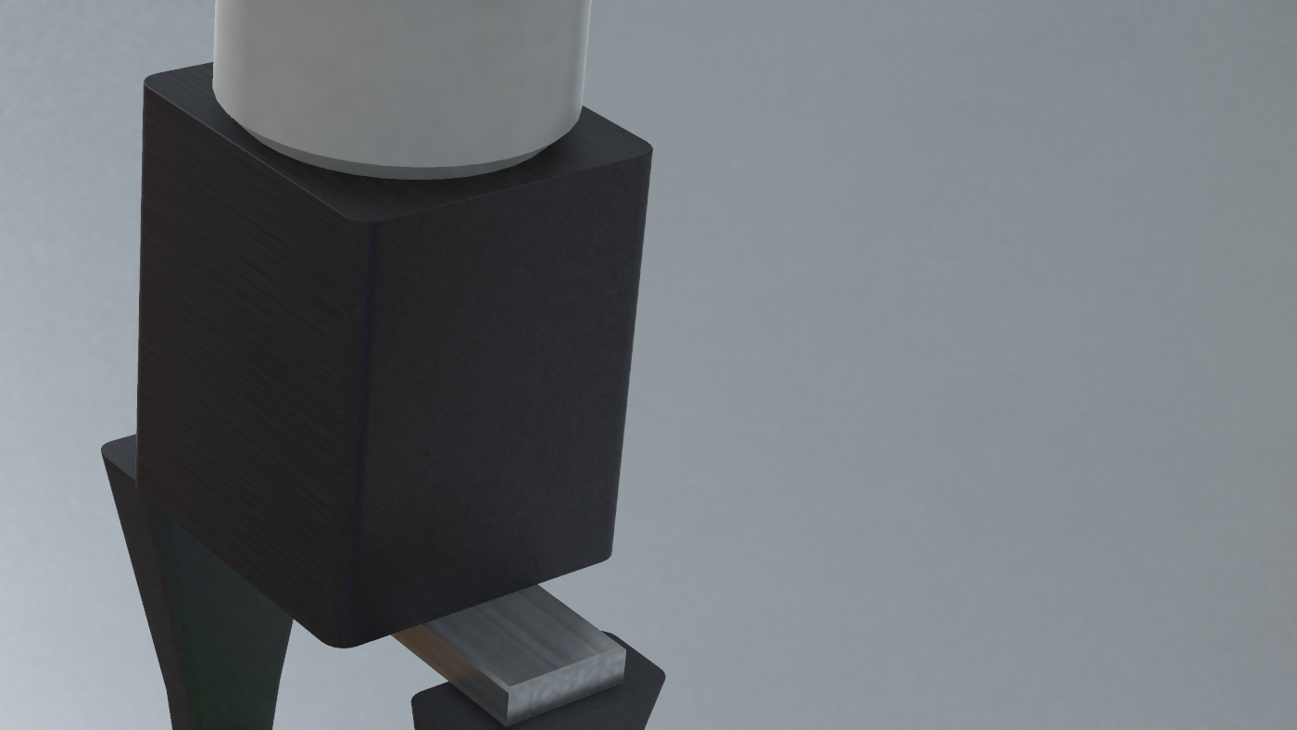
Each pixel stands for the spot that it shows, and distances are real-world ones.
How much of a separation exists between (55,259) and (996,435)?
0.289 m

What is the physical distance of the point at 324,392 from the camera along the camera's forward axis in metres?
0.377

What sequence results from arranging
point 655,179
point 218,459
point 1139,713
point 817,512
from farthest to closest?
point 655,179, point 817,512, point 1139,713, point 218,459

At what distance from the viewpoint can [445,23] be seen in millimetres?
364

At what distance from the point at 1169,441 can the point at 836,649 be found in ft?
0.422

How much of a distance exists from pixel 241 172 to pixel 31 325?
53.5 centimetres

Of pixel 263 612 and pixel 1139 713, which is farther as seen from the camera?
pixel 1139 713

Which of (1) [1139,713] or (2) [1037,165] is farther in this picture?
(2) [1037,165]

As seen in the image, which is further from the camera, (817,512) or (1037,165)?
(1037,165)

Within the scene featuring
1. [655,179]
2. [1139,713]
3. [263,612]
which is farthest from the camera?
[655,179]

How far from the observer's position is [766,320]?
0.893m

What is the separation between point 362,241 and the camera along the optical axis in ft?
1.197

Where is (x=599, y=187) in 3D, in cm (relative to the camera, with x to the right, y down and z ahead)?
(-0.6, -2.2, 38.6)

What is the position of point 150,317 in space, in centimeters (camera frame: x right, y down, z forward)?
(-6.5, -0.6, 40.6)

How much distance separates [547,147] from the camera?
38.8 cm

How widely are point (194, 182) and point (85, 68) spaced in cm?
66.4

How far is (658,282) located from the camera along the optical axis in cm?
91.2

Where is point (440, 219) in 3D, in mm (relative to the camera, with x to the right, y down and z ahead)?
(-25, -17, 370)

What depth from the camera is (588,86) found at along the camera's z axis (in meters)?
1.017

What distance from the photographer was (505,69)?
370mm

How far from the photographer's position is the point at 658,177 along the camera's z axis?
3.166ft

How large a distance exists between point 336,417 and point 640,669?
5.6 centimetres

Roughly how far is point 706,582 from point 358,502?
0.411 m
